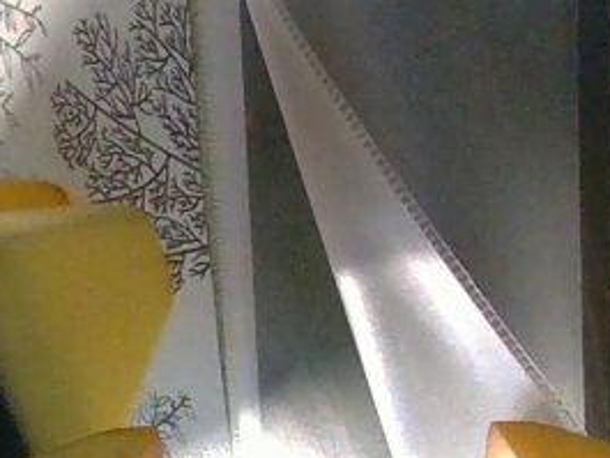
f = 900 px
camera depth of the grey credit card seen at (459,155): 4.4 inches
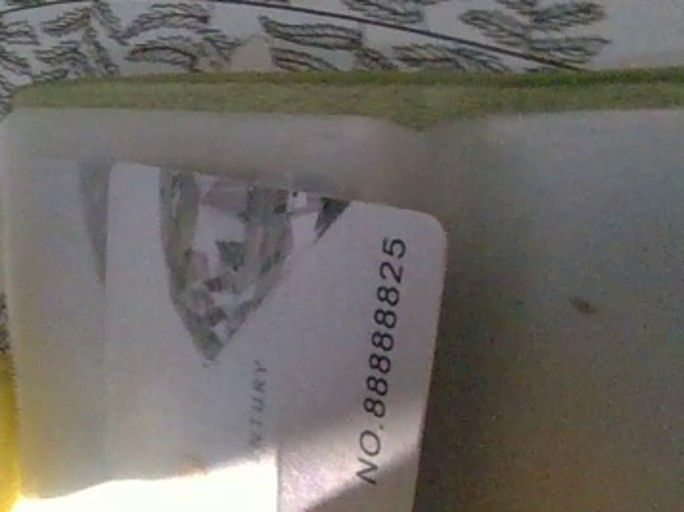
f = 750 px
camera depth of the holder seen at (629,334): 3.2 inches
